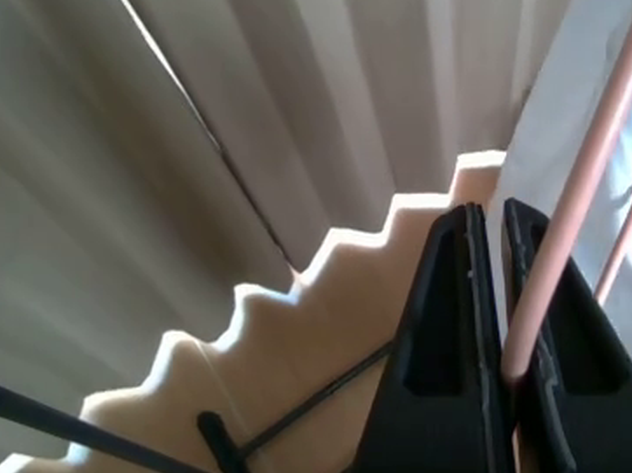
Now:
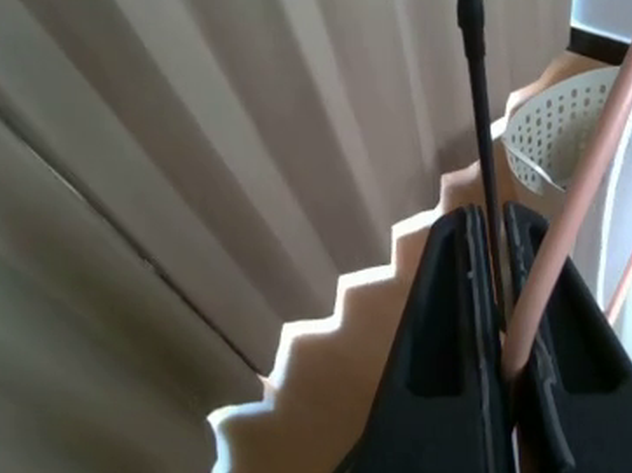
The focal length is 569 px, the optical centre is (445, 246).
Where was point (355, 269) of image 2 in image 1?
[411, 192]
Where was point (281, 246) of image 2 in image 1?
[347, 150]
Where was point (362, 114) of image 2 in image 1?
[464, 37]
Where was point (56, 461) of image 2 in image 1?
[91, 293]
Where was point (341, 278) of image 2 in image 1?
[396, 198]
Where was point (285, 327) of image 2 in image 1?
[331, 231]
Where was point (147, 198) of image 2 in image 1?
[230, 68]
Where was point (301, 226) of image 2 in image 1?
[371, 134]
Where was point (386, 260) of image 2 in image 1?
[444, 189]
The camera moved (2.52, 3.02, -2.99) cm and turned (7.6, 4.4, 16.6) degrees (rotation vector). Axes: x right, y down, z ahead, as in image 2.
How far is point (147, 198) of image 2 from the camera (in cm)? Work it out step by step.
Same point in image 1: (230, 68)
Lens distortion: small
Corrected for the turn = (230, 68) rotated by (-7.6, -4.4, -16.6) degrees = (153, 217)
Disparity in y = 217 - 198 = 19 px
Pixels from centre = 217 - 246 = -29 px
Depth = (focal length * move down - pixels from centre * move ahead) / disparity = (569 * 3.02 - (-29) * (-2.99)) / 19 = (1718.38 - 86.71) / 19 = 1631.67 / 19 = 85.9 cm
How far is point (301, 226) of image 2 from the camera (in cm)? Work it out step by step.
Same point in image 1: (371, 134)
Lens distortion: small
Corrected for the turn = (371, 134) rotated by (-7.6, -4.4, -16.6) degrees = (310, 241)
Disparity in y = 241 - 226 = 15 px
Pixels from centre = 241 - 246 = -5 px
Depth = (focal length * move down - pixels from centre * move ahead) / disparity = (569 * 3.02 - (-5) * (-2.99)) / 15 = (1718.38 - 14.95) / 15 = 1703.43 / 15 = 113.6 cm
